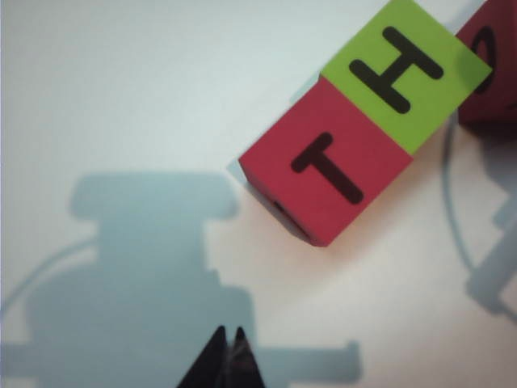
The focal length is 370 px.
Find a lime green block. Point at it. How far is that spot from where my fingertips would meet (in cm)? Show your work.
Where the fingertips would meet: pixel (229, 342), depth: about 9.5 cm
Lime green block: pixel (433, 97), depth: about 14.6 cm
Forward = object depth - fingertip depth = 14.6 - 9.5 = 5.1 cm
Right of the fingertips: about 7.6 cm
Down from the fingertips: about -7.7 cm
Distance = sqrt(forward^2 + right^2 + down^2) = sqrt(5.1^2 + 7.6^2 + (-7.7)^2) = 12.0 cm
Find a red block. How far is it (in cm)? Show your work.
Position in the image: (324, 161)
Edges: (279, 206), (367, 117)
Span in the image = sqrt((367 - 279)^2 + (206 - 117)^2) = 125 px
Physical span: about 4.9 cm
Depth = focal length * physical span / span in the image = 370 * 4.9 / 125 = 14.5 cm
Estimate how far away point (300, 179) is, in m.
0.143
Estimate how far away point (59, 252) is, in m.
0.193
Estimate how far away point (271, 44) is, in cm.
20.4
